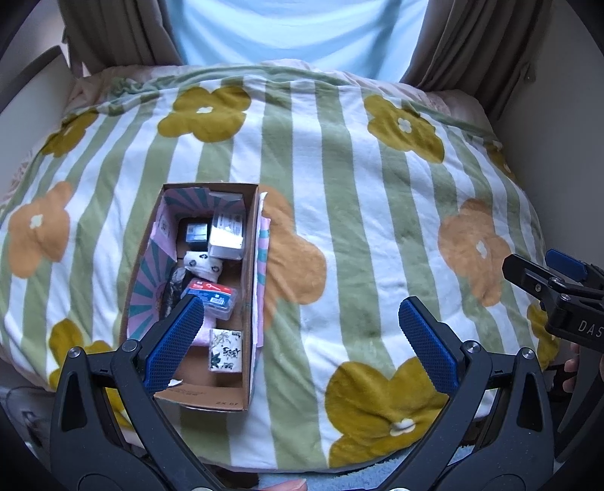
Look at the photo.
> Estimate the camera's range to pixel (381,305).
Depth: 0.386 metres.
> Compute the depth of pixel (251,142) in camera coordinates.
Somewhere near 0.494 metres.
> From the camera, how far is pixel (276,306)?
Roughly 0.362 metres.
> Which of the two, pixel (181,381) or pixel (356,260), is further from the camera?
pixel (356,260)
